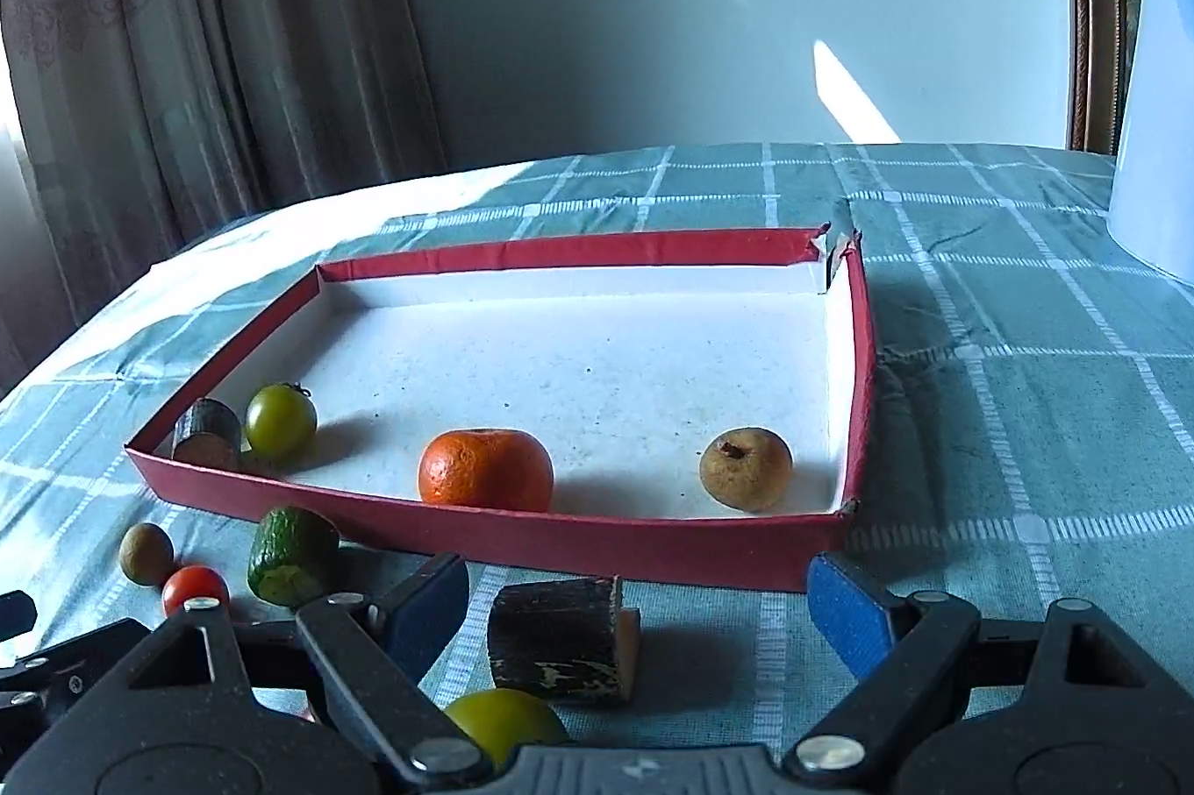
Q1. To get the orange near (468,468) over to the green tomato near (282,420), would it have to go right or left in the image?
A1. left

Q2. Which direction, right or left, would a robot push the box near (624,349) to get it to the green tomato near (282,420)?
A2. left

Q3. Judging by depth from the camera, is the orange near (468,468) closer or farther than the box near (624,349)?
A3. closer

